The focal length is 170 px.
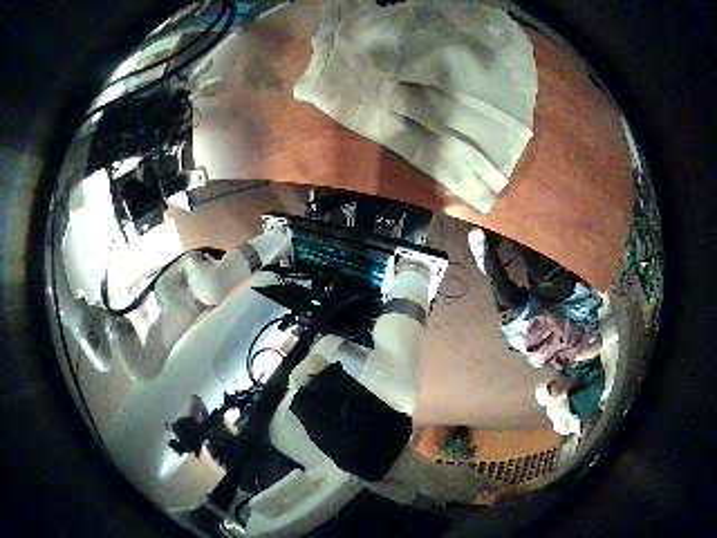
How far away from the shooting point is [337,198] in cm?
62.6

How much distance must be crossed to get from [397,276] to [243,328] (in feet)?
2.808

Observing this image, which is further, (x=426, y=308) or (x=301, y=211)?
(x=301, y=211)

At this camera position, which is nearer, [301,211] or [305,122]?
[305,122]

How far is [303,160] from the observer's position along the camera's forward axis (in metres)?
0.332

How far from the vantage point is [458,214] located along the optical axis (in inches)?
10.27

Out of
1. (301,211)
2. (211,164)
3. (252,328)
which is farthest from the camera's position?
(301,211)

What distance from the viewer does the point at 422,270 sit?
38.7 cm

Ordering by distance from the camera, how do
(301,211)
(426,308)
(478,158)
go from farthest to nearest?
(301,211), (426,308), (478,158)

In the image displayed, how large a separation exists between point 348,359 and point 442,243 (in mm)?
1025

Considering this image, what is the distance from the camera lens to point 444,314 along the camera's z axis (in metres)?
1.258

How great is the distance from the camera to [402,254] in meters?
0.400

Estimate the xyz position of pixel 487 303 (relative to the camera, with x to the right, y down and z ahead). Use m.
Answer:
(1.016, 0.294, 1.040)

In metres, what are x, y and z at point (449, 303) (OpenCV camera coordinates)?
(0.757, 0.305, 1.191)

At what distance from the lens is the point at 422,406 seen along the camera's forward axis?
7.734 feet

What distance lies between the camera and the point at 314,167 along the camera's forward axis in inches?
13.03

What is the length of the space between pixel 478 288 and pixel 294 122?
1.350 metres

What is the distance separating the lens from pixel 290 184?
1271 millimetres

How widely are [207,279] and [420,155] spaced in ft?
1.726

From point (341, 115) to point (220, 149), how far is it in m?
0.486

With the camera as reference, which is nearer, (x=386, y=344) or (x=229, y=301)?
(x=386, y=344)

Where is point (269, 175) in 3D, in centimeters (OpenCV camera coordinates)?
(-21.9, -23.6, 39.0)

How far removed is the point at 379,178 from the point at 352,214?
544 millimetres
